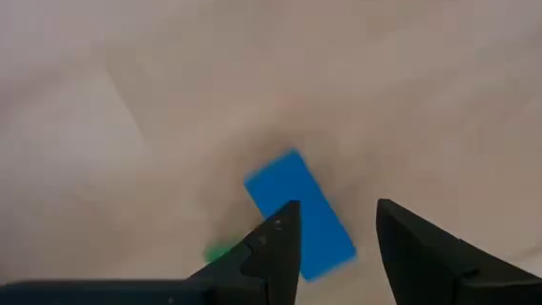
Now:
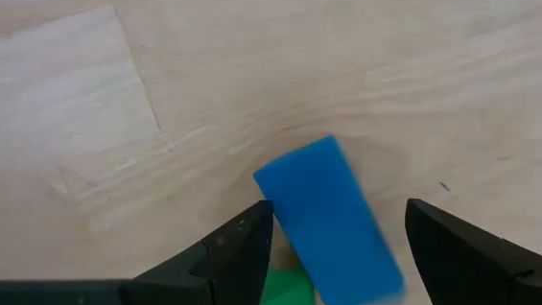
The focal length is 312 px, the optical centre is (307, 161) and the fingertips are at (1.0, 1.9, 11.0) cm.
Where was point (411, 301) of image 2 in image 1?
[361, 266]
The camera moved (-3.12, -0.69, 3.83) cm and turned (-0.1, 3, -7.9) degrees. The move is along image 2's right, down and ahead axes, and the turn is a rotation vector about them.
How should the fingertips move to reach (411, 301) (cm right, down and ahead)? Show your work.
In image 1: (361, 266)
Lens distortion: small
Without the rotation = (361, 266) rotated by (0.1, -3, 7.9) degrees = (330, 270)
Parallax in x = 330 - 411 = -81 px
Pixels from centre = 330 - 307 = 23 px
Depth = (focal length * move right - pixels from centre * move ahead) / parallax = (312 * (-3.12) - 23 * 3.83) / (-81) = (-973.44 - 88.09) / (-81) = -1061.53 / (-81) = 13.1 cm
Right of the camera = (x - centre x) * depth / focal length = (411 - 307) * 13.1 / 312 = 4.4 cm
Down from the camera = (y - centre y) * depth / focal length = (301 - 161) * 13.1 / 312 = 5.9 cm
From the fingertips = (right, down, depth) - fingertips = (4.4, 5.9, 13.1) - (1.0, 1.9, 11.0) = (3.4, 4.0, 2.1) cm
Would the fingertips close on that exact spot? no
